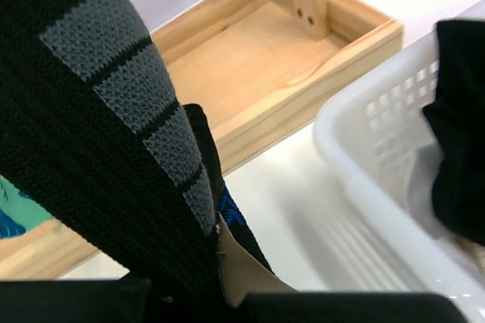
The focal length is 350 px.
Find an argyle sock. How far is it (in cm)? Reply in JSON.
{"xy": [36, 62], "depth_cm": 6.0}
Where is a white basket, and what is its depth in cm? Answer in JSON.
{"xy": [373, 134], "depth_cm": 25.2}
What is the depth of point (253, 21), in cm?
48.7
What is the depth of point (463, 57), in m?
0.208
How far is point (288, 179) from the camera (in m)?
0.336
